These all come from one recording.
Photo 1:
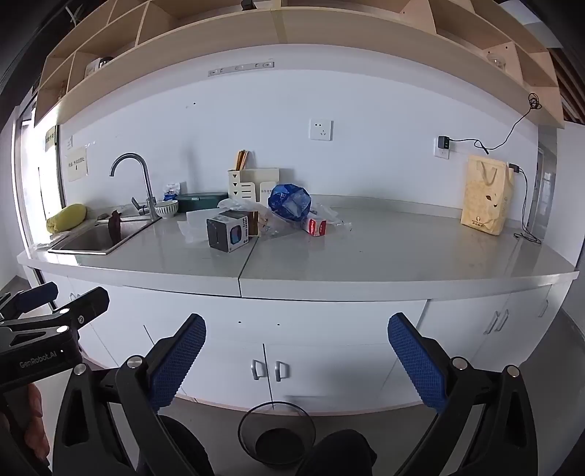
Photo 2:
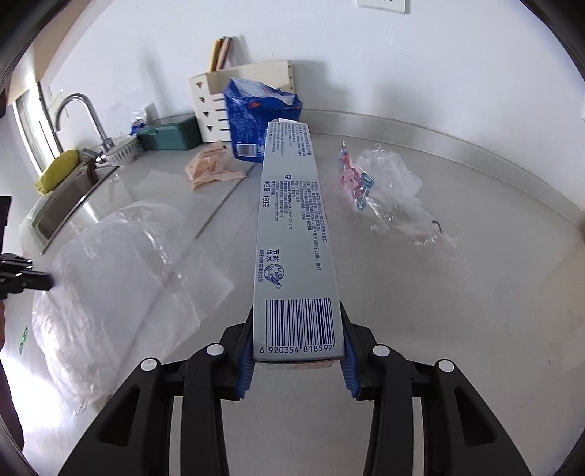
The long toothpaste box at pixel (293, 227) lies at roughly 126 mm from the camera.
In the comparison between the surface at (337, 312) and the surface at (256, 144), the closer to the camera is the surface at (337, 312).
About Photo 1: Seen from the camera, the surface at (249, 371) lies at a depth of 645 mm.
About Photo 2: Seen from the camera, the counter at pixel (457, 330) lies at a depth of 170 mm.
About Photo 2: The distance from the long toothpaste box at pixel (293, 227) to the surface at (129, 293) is 231 mm.
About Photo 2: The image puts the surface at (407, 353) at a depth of 165 mm.
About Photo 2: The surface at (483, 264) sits 211 mm from the camera.
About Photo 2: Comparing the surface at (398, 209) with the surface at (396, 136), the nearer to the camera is the surface at (398, 209).
